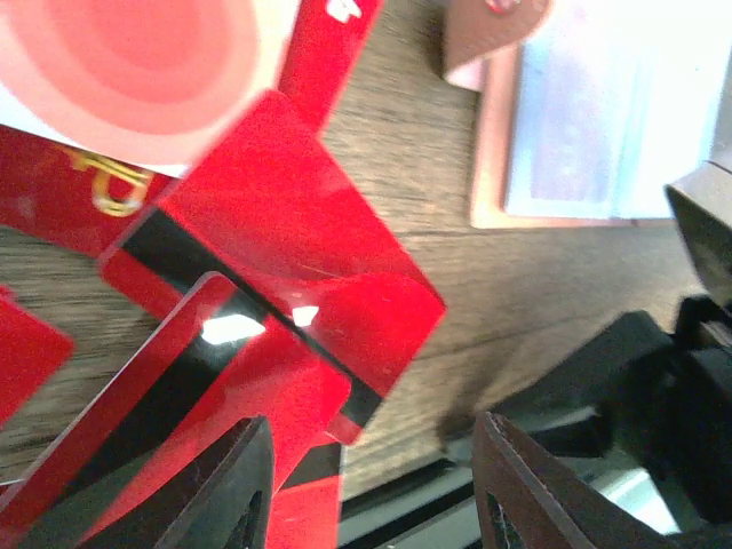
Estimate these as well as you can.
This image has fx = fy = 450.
The spot at column 228, row 340 is it farther from camera than the spot at column 361, row 508?
a: No b: Yes
Answer:
a
Please report the distance between the lens and the spot at column 647, row 399.
a: 1545 mm b: 322 mm c: 147 mm d: 705 mm
Answer:
c
quick q: the spot at column 138, row 395 under 60 mm from the cam?
a: Yes b: No
Answer:
b
Identify whichever of the spot at column 34, row 295 and the spot at column 404, row 178 lies farther from the camera.
a: the spot at column 404, row 178 b: the spot at column 34, row 295
Answer:
a
Estimate how far from the lens the spot at column 205, row 355 is.
a: 102 mm b: 63 mm
Answer:
a
